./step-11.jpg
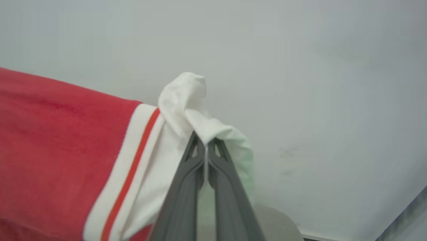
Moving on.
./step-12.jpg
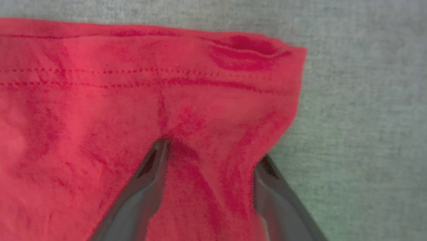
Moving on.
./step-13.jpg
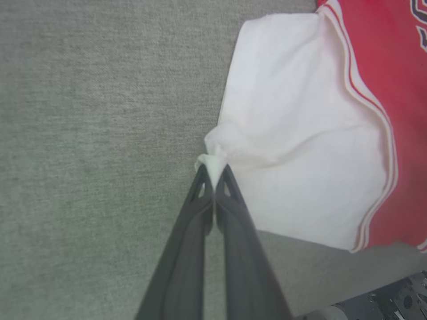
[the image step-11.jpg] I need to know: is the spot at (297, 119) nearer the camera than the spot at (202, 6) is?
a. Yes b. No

b

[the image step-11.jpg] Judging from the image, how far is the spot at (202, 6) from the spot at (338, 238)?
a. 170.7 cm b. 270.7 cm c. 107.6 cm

c

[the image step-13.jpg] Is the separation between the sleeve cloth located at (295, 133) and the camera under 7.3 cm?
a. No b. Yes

a

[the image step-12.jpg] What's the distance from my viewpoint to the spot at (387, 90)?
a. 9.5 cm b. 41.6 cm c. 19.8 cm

a

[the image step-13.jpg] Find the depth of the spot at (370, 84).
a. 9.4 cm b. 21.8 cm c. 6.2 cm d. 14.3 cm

d

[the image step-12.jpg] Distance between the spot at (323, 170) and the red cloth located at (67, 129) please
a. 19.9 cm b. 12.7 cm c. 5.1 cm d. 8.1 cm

b

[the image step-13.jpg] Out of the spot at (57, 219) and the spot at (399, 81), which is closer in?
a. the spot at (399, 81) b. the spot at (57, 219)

b

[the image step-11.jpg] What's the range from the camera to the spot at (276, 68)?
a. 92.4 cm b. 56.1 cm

b

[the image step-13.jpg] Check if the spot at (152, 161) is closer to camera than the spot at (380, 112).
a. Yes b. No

a

